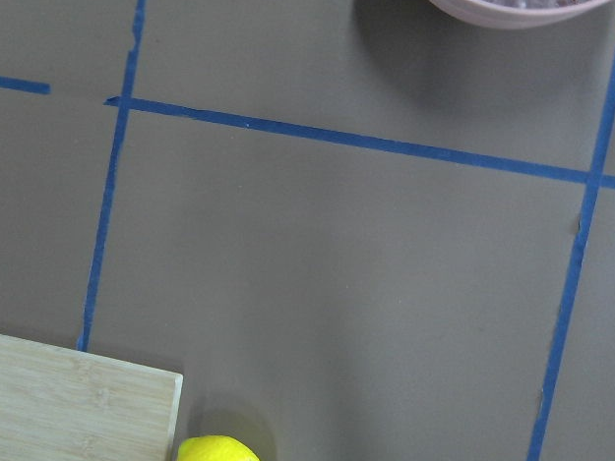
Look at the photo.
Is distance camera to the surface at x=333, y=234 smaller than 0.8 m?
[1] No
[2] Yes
[2] Yes

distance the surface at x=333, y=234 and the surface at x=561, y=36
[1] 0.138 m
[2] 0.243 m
[2] 0.243 m

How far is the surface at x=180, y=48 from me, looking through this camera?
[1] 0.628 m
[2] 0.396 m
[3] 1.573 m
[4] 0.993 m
[2] 0.396 m

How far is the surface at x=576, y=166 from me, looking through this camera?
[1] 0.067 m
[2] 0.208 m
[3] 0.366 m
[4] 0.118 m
[3] 0.366 m

